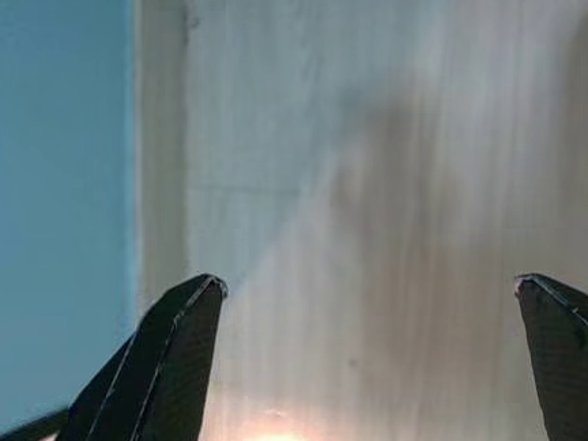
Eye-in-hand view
depth to the light wooden floor near column 438, row 151 (cm) = 46.1
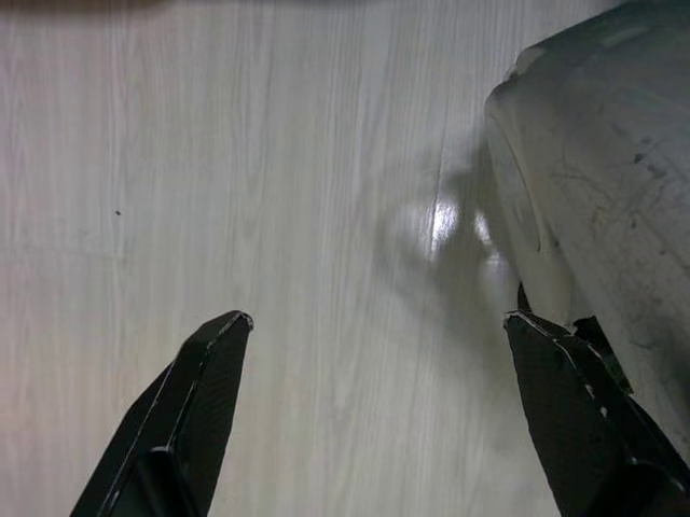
depth to the floor near column 271, row 162 (cm) = 53.2
